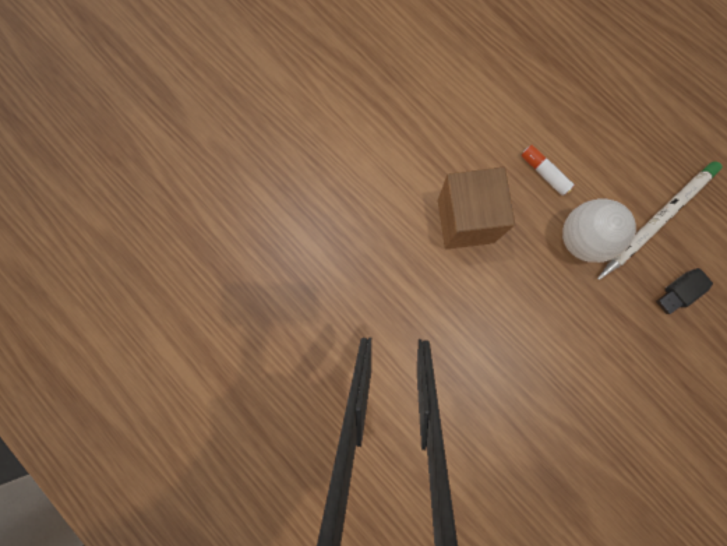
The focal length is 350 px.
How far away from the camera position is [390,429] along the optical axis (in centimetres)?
24.3

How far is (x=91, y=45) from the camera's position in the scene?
12.37 inches

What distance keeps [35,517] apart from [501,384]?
41.0 cm

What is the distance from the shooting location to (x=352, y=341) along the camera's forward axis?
25.6 cm

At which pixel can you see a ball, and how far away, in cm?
[599,231], 21.9 cm

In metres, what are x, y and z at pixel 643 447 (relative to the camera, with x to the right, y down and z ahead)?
(0.196, 0.122, 0.229)

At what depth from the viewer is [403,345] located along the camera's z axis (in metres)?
0.253

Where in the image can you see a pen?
[664, 215]

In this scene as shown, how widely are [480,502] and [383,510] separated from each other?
0.068 m

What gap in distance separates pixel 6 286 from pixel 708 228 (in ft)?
1.738

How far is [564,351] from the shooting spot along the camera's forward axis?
0.802 feet

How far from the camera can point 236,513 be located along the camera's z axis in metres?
0.240

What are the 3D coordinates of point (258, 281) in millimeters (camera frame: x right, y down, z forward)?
(-78, 7, 269)

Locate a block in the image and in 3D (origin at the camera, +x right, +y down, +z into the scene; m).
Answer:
(475, 207), at (0.071, -0.041, 0.221)

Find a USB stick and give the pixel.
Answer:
(684,291)

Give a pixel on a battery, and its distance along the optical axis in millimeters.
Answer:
(547, 169), 259 millimeters

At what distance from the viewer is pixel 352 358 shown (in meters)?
0.254

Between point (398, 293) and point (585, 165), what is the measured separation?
17.5cm

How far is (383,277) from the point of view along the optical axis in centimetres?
26.3
